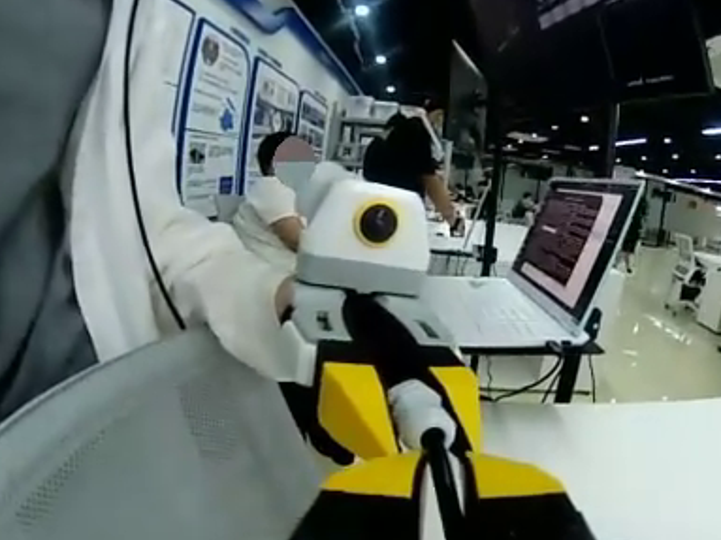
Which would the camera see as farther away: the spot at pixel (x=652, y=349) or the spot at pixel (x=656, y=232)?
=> the spot at pixel (x=656, y=232)
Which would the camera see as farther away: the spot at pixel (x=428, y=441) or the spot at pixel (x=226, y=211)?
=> the spot at pixel (x=226, y=211)
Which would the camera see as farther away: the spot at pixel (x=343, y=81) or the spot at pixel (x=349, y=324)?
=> the spot at pixel (x=343, y=81)
